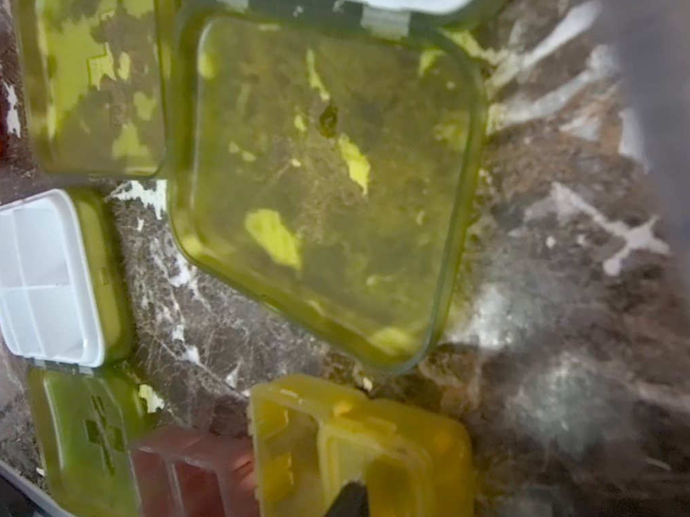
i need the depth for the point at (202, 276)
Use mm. 176 millimeters
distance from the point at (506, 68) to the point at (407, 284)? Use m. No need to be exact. 0.05 meters
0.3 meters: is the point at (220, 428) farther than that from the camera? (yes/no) no
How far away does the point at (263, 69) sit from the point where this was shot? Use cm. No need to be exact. 14 centimeters
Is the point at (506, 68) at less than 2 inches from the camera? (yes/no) no
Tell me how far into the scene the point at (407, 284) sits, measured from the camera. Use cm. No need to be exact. 11 centimeters
